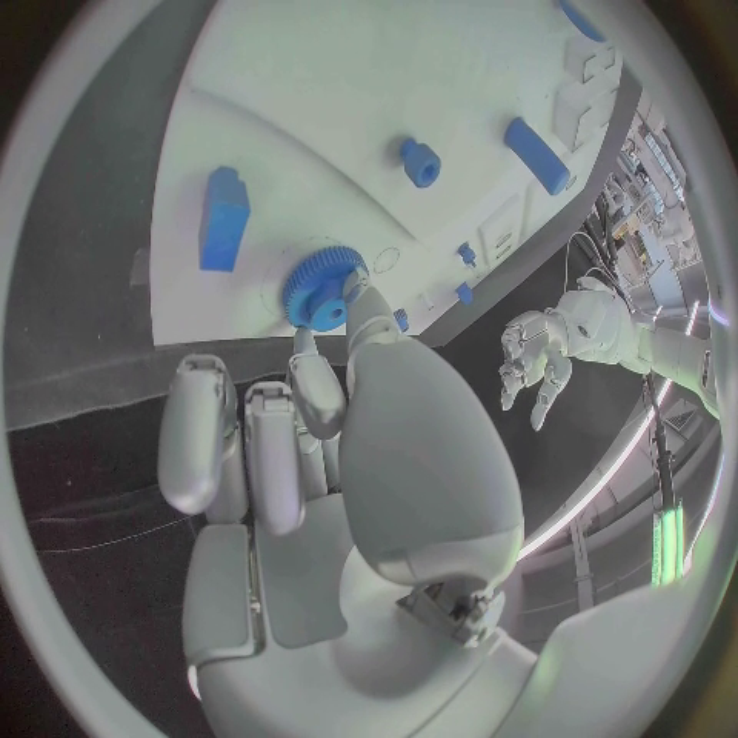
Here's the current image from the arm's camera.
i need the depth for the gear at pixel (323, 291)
The gear at pixel (323, 291) sits about 0.122 m away.
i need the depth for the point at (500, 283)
The point at (500, 283) sits about 0.415 m away.
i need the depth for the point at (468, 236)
The point at (468, 236) sits about 0.177 m away.
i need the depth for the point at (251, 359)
The point at (251, 359) sits about 0.172 m away.
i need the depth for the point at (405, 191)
The point at (405, 191) sits about 0.086 m away.
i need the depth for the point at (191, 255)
The point at (191, 255) sits about 0.070 m away.
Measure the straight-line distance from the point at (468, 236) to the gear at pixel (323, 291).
Close to 0.157 m.
